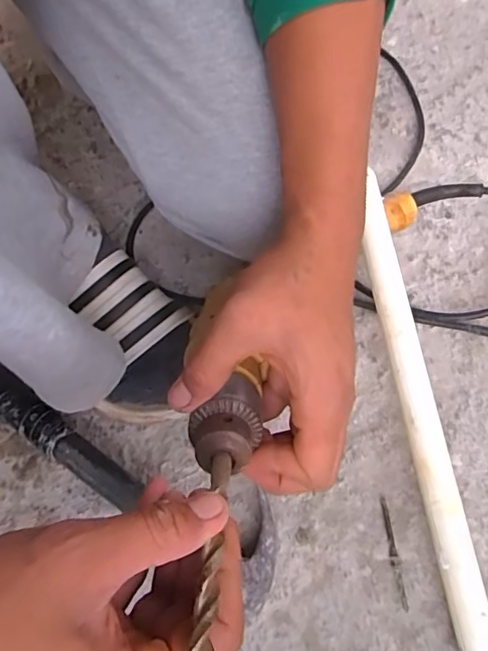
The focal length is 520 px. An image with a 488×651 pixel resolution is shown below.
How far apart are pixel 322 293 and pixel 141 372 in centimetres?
20.8

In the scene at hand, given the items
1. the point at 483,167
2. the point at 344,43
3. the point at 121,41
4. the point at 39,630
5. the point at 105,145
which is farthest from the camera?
the point at 105,145

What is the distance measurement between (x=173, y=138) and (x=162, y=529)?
0.25 meters

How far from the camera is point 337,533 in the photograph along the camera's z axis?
0.40 metres

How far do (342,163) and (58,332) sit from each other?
0.614 ft

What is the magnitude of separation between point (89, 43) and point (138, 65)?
4.0cm

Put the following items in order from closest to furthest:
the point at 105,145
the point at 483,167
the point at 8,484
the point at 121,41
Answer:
the point at 121,41 < the point at 8,484 < the point at 483,167 < the point at 105,145

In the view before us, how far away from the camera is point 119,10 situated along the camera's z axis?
299mm

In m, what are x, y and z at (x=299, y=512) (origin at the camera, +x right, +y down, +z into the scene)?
(0.043, 0.144, 0.405)

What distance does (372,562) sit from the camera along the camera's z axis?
384 mm

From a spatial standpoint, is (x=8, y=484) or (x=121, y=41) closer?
(x=121, y=41)

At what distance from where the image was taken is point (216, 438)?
27.0 cm

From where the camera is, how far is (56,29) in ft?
1.12

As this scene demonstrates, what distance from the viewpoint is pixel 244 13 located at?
0.31m

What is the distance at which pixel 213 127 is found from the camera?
32.9cm

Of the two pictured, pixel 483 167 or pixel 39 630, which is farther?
pixel 483 167

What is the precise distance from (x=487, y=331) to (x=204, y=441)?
0.28m

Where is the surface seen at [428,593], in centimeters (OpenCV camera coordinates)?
(13.2, 19.1, 37.2)

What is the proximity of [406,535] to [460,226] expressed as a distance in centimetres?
28.8

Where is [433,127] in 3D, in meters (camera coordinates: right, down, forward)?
(0.201, -0.210, 0.543)

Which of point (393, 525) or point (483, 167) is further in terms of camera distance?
point (483, 167)

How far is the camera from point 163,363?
1.422ft

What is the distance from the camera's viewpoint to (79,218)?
0.42 meters
